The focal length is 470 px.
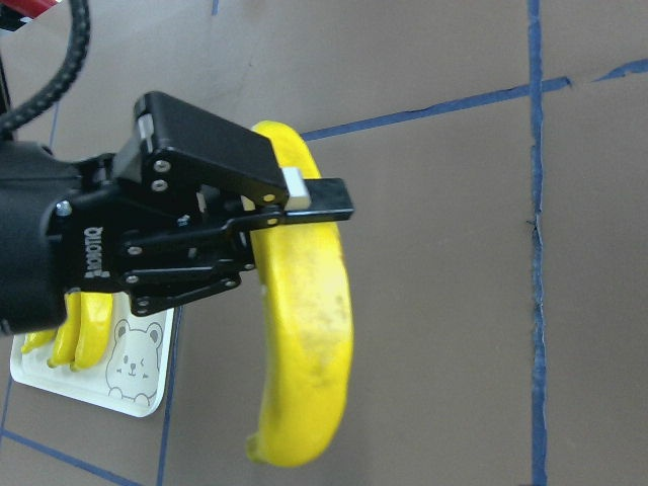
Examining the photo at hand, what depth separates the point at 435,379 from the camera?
37.7 centimetres

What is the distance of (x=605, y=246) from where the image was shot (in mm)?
327

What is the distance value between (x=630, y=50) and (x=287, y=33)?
35.2 cm

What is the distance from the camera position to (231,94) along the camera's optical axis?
22.93 inches

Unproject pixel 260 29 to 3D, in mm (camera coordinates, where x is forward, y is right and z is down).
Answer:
(573, -79, -259)

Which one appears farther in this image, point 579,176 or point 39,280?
point 579,176

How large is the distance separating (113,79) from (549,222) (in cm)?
69.1

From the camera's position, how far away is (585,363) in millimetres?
322

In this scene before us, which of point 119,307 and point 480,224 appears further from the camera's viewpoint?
point 119,307

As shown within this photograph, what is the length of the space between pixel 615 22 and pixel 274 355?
1.145ft

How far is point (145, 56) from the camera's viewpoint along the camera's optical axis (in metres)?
0.710

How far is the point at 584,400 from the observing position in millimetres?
318

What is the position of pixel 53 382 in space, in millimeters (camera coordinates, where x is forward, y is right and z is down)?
(686, -400, 207)

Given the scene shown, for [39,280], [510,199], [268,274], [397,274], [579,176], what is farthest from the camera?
[397,274]

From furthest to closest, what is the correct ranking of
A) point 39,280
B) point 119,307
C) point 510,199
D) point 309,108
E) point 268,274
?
point 119,307, point 309,108, point 510,199, point 268,274, point 39,280

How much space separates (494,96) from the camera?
1.287ft

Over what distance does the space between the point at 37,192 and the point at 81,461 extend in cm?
56.8

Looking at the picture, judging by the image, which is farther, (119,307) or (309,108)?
(119,307)

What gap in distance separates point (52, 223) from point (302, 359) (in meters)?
0.126

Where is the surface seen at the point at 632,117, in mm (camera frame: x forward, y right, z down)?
(333, 219, -88)

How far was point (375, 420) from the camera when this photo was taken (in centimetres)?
40.0

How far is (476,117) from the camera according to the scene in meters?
0.398

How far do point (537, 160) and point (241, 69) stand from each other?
37.6cm
